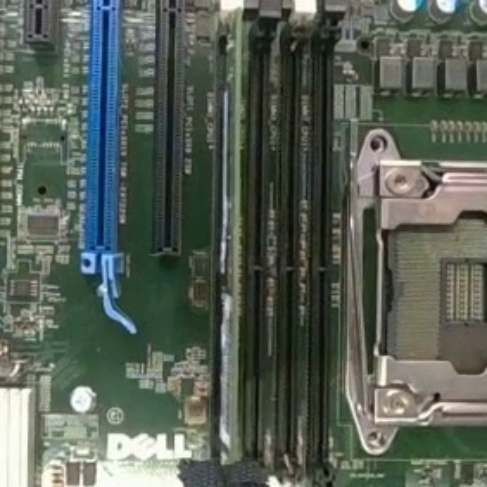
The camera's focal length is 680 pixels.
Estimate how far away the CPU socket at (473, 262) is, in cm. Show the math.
Physical size ≈ 8.3 cm
Edges: (473, 163), (473, 425)
Size in the image = 425 − 163 = 262 px
Distance from the camera = focal length × physical size / size in the image = 680 × 8.3 / 262 = 21.5 cm
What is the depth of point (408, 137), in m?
0.219
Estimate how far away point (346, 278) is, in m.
0.215
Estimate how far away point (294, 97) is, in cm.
21.7
